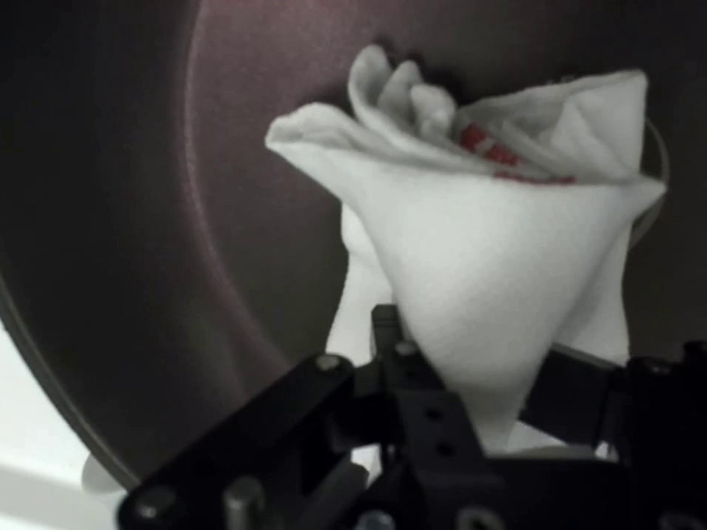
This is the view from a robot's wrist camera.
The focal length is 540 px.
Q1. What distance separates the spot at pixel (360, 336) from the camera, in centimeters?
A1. about 16.9 centimeters

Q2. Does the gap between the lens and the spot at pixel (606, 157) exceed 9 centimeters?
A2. yes

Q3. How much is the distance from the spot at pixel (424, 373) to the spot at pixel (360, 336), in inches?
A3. about 2.2 inches

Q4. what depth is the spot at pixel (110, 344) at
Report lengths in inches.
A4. about 6.8 inches

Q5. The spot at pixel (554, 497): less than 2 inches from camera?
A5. no

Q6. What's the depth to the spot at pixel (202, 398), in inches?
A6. about 7.7 inches

